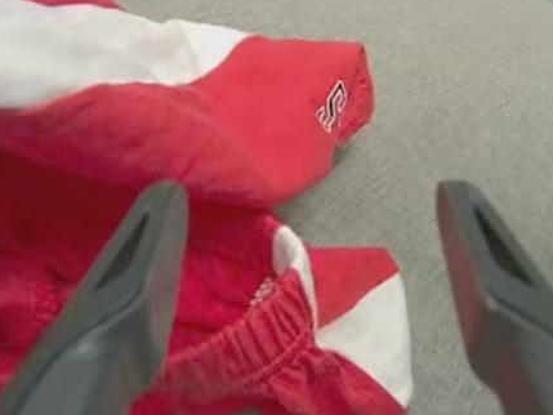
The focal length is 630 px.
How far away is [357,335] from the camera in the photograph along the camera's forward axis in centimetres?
18.0

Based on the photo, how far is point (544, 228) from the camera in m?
0.314

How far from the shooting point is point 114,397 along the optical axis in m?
0.079

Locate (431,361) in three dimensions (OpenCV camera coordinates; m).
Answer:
(0.058, 0.058, 0.237)

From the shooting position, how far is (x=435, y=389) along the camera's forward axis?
0.229 metres

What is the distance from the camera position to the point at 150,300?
87mm

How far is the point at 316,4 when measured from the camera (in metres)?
0.448

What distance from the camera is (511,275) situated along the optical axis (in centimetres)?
8.2

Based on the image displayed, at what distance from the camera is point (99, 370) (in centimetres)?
7.7

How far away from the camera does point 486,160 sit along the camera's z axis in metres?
0.342
